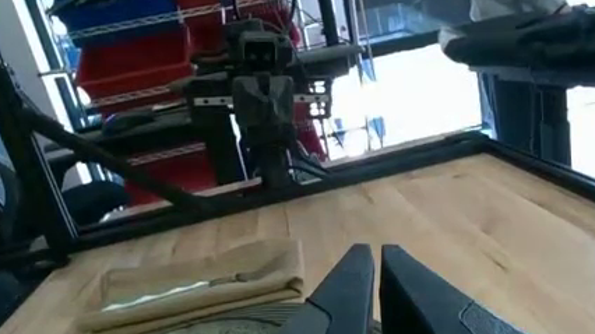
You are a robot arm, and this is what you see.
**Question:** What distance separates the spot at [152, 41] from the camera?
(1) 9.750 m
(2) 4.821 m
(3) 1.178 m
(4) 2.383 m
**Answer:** (4) 2.383 m

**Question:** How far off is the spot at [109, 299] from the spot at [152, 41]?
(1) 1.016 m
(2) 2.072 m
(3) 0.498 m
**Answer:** (2) 2.072 m

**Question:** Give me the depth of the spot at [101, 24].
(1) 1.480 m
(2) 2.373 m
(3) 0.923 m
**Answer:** (2) 2.373 m

